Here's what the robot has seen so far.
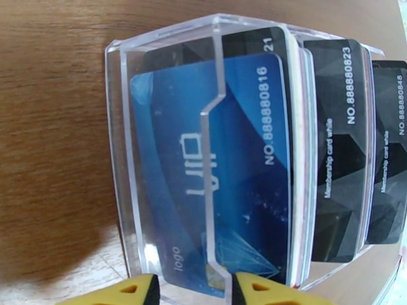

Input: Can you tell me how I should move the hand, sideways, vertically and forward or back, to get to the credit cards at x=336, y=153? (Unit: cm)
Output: 4.2 to the right, then 4.4 up, then 1.3 forward
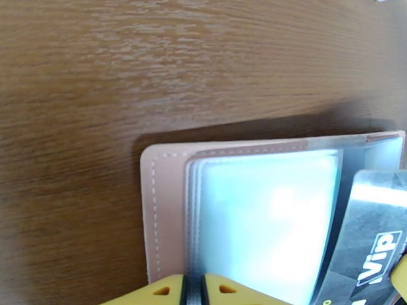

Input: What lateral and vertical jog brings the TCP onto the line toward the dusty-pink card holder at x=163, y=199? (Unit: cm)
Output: 1.3 to the left, then 3.3 up
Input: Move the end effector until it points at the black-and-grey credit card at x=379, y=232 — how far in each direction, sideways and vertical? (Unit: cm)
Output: 7.3 to the right, then 0.9 up
